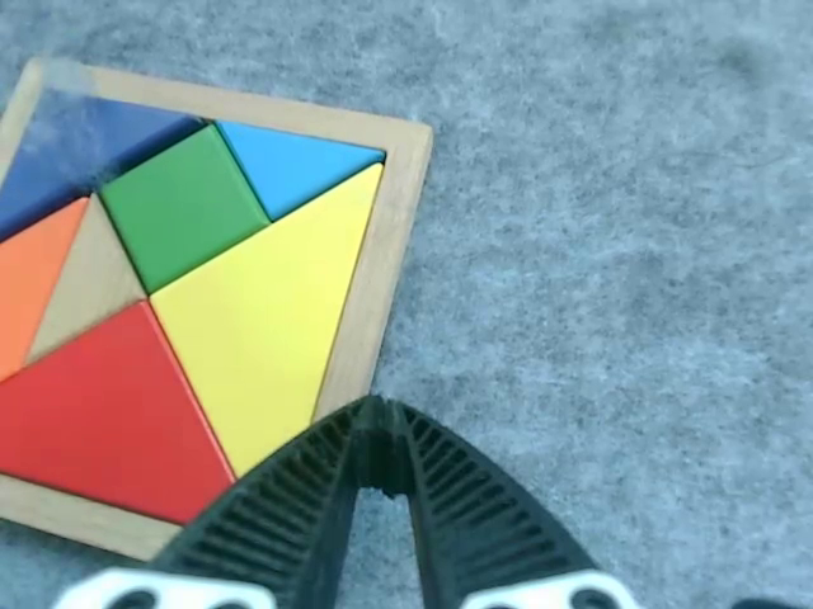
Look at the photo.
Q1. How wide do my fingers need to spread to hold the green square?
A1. roughly 3.4 cm

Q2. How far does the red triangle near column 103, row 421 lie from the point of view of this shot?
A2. roughly 13.6 cm

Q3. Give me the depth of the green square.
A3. roughly 14.7 cm

